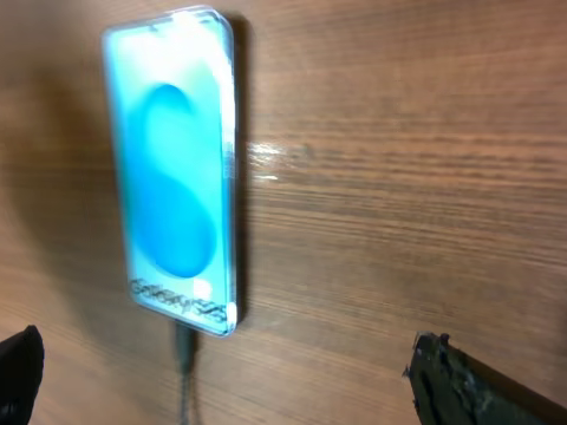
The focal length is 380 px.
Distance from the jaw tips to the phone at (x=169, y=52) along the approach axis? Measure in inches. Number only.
4.2
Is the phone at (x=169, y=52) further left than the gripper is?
yes
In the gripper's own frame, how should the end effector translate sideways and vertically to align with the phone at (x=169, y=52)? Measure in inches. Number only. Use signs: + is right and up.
(-1.0, 2.6)
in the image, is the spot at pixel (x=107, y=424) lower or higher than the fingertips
lower
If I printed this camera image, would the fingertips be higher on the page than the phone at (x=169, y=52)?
no
